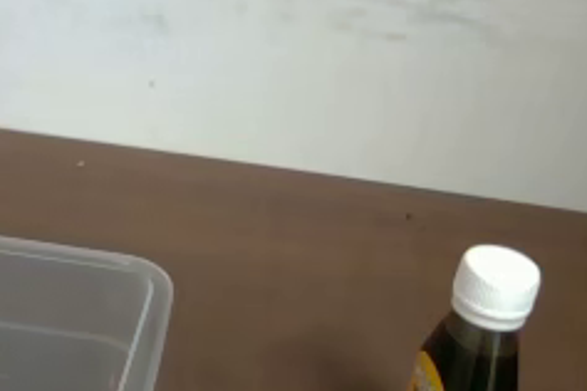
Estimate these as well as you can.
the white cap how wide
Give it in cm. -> 2.9cm.
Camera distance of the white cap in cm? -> 29.4cm.
